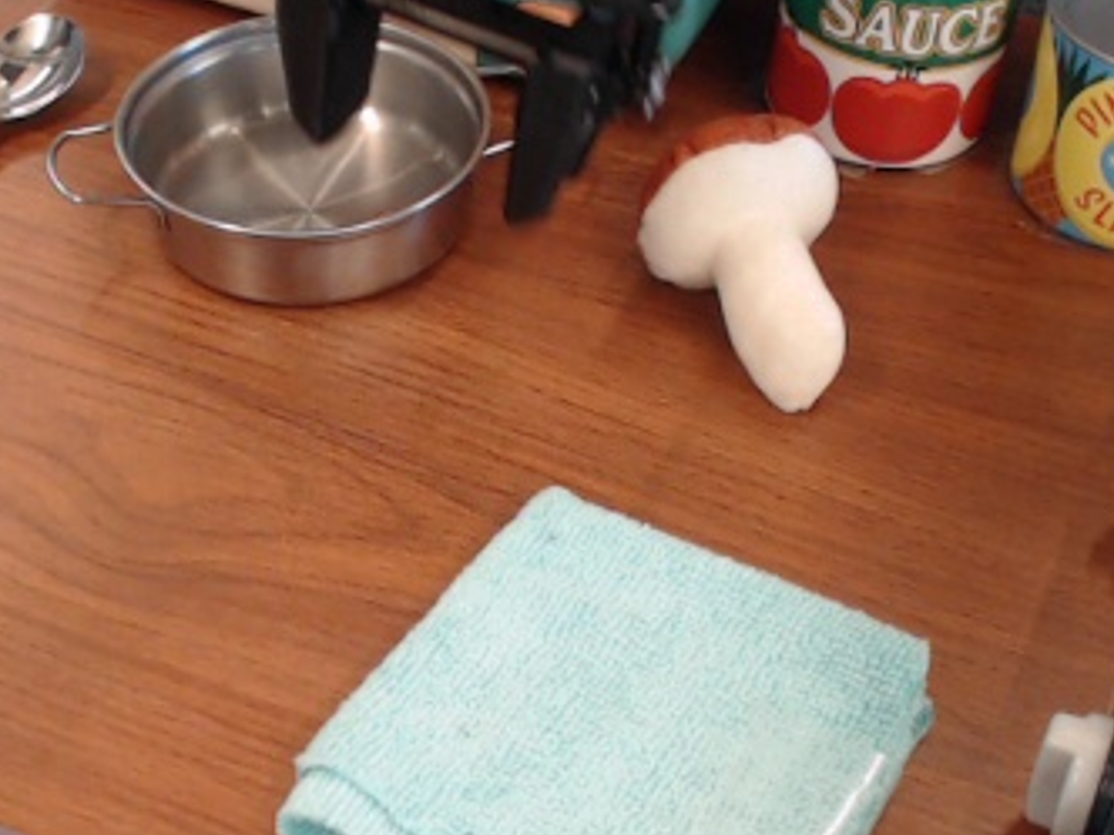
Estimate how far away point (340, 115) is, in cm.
50.5
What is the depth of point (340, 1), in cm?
47.1
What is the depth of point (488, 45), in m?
0.467
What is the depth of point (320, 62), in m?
0.482
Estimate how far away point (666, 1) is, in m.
0.444
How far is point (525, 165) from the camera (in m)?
0.474
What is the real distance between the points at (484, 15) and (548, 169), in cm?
3.8
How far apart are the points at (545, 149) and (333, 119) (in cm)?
6.4
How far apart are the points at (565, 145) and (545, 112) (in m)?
0.009
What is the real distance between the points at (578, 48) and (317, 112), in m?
0.075
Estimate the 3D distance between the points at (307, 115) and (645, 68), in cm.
8.9
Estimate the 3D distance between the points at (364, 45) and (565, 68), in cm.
7.1
